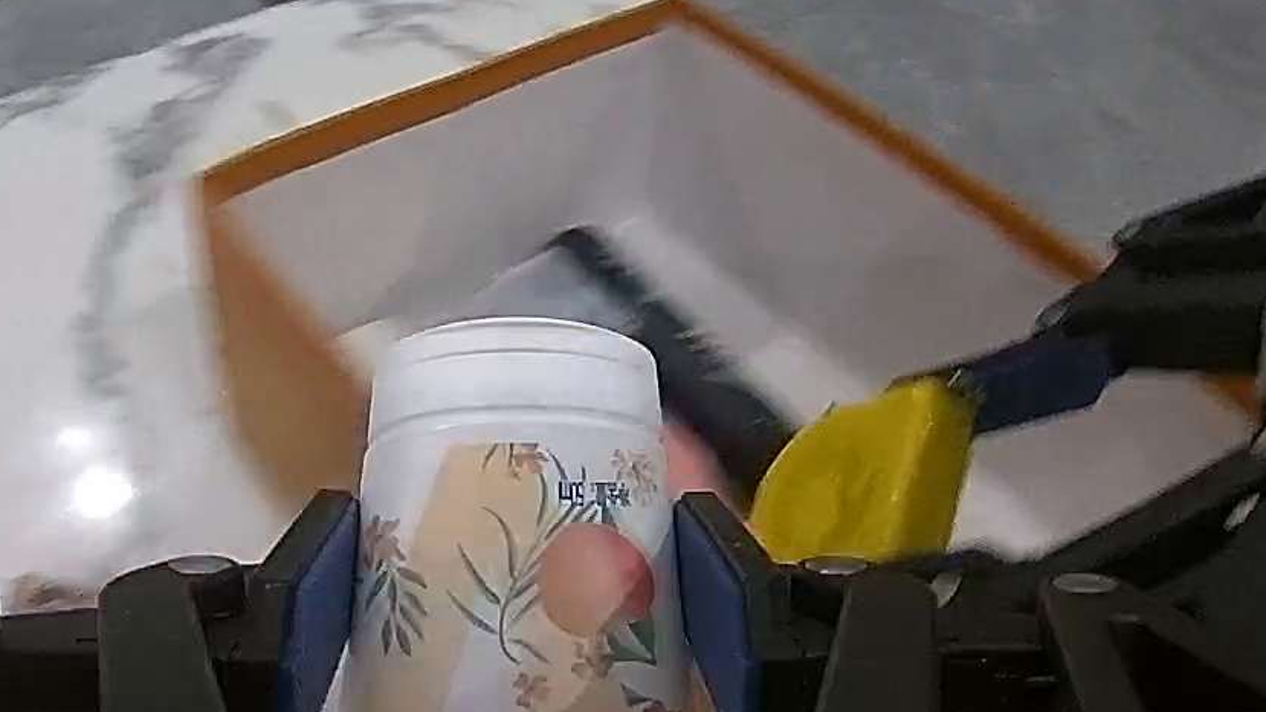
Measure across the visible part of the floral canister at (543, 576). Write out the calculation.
Physical size ≈ 3.7 cm
Edge pixels: (363, 566), (671, 584)
Apparent size = √((671 − 363)² + (584 − 566)²) = 309 px
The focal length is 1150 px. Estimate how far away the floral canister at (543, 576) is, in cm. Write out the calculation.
Depth = focal length × physical size / apparent size = 1150 × 3.7 / 309 = 13.8 cm
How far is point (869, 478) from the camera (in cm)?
22.0
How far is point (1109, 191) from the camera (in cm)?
125.8
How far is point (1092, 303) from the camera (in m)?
0.213
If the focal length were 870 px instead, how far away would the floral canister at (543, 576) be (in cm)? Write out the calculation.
Depth = focal length × physical size / apparent size = 870 × 3.7 / 309 = 10.4 cm
